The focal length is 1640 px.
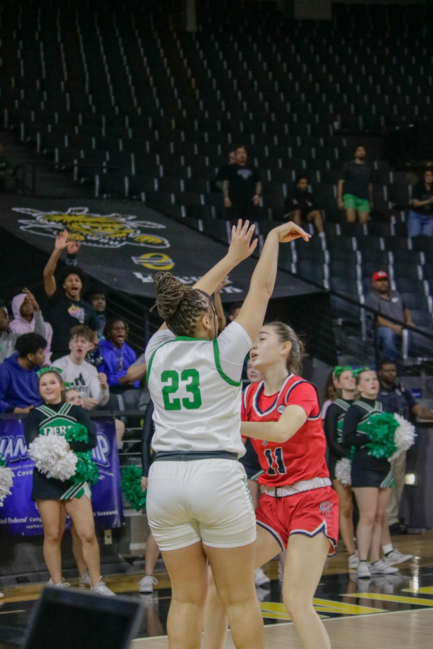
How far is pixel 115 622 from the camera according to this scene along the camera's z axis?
3533 millimetres

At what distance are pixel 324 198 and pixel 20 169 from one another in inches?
223

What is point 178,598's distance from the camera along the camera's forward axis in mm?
5968

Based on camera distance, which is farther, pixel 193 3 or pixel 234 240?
pixel 193 3

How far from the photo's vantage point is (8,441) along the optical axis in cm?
1379

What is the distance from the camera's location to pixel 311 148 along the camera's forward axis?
3462 centimetres

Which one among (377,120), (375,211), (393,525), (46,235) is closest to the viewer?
(393,525)

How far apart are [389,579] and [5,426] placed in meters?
3.47

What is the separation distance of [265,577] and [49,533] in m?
1.80

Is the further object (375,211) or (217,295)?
(375,211)

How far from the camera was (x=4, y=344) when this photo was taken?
16.5 m

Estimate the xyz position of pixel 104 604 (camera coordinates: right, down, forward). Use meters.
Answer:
(-0.24, 0.61, 3.59)

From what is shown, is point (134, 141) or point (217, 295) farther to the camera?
point (134, 141)

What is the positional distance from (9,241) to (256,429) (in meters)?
14.9

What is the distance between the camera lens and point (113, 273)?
20.9 m

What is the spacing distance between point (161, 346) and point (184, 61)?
33.0m

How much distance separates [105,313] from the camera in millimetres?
21016

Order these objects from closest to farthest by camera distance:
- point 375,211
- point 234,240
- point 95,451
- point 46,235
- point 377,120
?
point 234,240 → point 95,451 → point 46,235 → point 375,211 → point 377,120

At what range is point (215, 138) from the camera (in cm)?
3378

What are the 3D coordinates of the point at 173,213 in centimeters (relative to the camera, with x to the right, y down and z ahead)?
(-73, -189, 2804)

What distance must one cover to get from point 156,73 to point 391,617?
2760 centimetres

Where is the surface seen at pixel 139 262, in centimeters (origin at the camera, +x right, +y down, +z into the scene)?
(-103, -83, 2196)

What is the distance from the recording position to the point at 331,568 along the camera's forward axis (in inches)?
588
